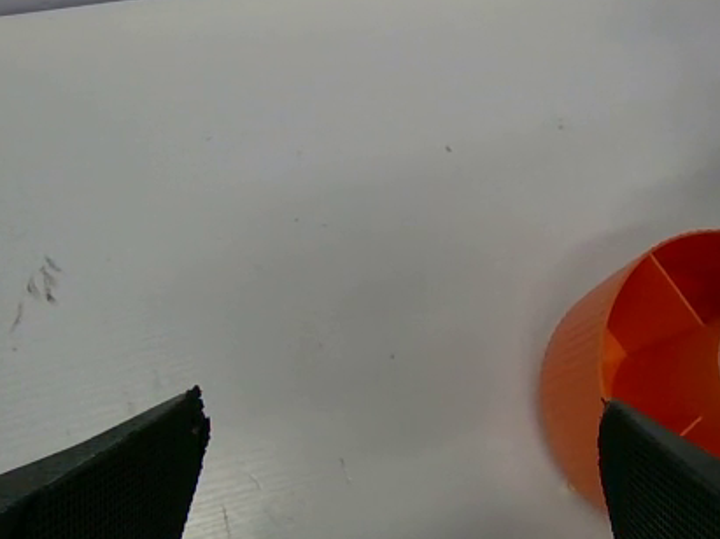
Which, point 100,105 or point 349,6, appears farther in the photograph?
point 349,6

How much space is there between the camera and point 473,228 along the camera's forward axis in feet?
1.37

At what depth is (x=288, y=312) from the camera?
0.39 metres

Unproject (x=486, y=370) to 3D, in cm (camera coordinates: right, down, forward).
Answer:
(7.3, 5.8, 38.6)

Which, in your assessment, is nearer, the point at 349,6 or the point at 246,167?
the point at 246,167

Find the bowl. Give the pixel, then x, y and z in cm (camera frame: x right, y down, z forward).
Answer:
(577, 368), at (10.6, 4.8, 32.2)

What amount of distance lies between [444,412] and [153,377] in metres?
0.16

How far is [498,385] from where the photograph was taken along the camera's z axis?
0.38m

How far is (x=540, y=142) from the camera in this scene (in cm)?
44.6

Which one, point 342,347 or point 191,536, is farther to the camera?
point 342,347

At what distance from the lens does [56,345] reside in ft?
1.21

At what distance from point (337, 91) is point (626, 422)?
35.5 centimetres

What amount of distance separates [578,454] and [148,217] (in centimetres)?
26.7

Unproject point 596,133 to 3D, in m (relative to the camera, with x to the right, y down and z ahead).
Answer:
(0.159, -0.091, 0.454)

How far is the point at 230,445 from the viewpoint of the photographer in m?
0.36

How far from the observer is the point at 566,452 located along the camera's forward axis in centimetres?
34.3

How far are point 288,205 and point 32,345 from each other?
0.15 m

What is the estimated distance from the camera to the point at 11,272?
380 mm
